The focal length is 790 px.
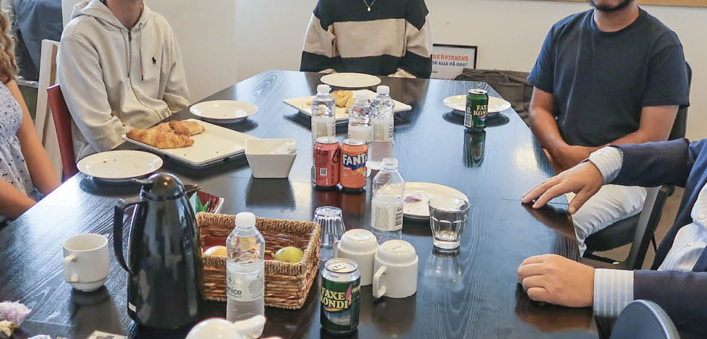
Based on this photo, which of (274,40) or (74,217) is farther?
(274,40)

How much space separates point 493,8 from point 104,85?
2771 mm

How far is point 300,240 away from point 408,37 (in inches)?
89.5

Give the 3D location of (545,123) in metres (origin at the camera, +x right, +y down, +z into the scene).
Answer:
(0.73, -0.18, 3.13)

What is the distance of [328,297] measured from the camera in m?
1.30

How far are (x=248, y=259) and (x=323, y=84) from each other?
1903mm

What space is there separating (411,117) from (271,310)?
1.48 metres

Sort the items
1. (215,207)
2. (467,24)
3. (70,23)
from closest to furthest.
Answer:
(215,207), (70,23), (467,24)

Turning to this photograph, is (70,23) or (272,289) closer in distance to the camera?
(272,289)

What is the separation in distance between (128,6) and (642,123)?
191 cm

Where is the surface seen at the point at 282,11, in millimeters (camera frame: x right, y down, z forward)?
(-457, -1013, 4979)

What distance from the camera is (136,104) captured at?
2833 millimetres

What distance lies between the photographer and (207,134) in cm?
241

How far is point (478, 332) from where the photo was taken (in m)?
1.38

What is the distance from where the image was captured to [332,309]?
51.2 inches

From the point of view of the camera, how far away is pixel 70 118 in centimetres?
270

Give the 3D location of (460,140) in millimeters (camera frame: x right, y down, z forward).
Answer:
(332, -92, 2520)

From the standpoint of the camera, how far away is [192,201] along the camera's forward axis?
1.61 metres

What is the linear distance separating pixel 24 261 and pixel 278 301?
548mm

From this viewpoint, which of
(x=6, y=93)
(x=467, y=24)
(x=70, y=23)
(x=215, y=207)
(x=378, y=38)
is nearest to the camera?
(x=215, y=207)

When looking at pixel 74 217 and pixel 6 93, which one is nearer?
pixel 74 217

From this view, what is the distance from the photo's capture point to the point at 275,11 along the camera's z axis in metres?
4.99

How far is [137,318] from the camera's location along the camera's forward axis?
4.28ft
